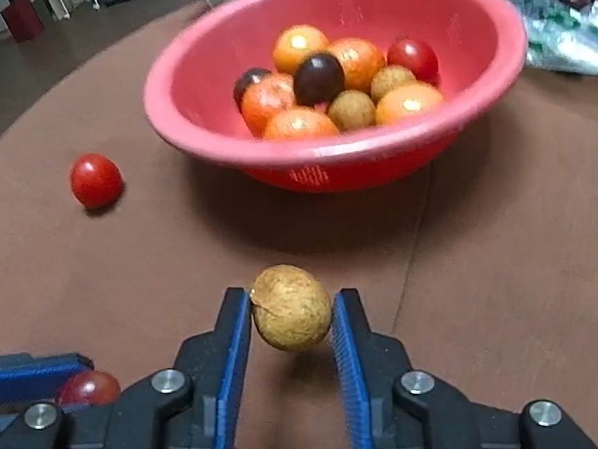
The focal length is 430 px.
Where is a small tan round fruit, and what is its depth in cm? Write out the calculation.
Position in the image: (290, 302)
Edge pixels: (291, 266), (291, 351)
Apparent span = 351 - 266 = 85 px
Real span ≈ 2.5 cm
Distance = focal length * real span / apparent span = 430 * 2.5 / 85 = 12.6 cm
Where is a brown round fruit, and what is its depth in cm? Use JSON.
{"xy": [352, 110], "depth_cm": 20.8}
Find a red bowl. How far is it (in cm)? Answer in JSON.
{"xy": [379, 3], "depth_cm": 26.4}
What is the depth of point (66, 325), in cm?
19.0
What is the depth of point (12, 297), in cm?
21.2
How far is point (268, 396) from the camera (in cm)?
14.7
